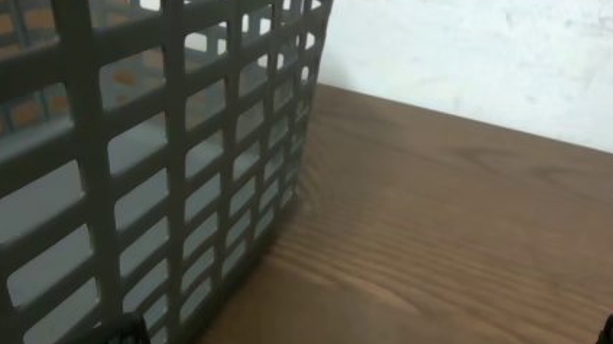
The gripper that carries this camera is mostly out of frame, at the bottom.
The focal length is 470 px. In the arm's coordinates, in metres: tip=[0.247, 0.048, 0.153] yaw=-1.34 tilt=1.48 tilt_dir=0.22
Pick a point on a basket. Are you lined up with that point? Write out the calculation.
Basket: at (114, 29)
Going straight down, the gripper lands: below the picture
Error right in the picture ≈ -0.074 m
Error up in the picture ≈ 0.061 m
Picture right, in the arm's axes = (cos(yaw), sin(yaw)) = (cos(-1.34), sin(-1.34)) = (0.229, -0.973)
Picture up, in the arm's axes = (-sin(yaw), cos(yaw)) = (0.973, 0.229)
Move = error right × picture right + error up × picture up = -0.074 × (0.229, -0.973) + 0.061 × (0.973, 0.229) = (0.042, 0.086) m
Target = tip + move = (0.247, 0.048) + (0.042, 0.086) = (0.289, 0.134) m
Length of the move = √(0.042² + 0.086²) = 0.096 m
Lined up (within 0.02 m)? 0.096 ≥ 0.02, so no
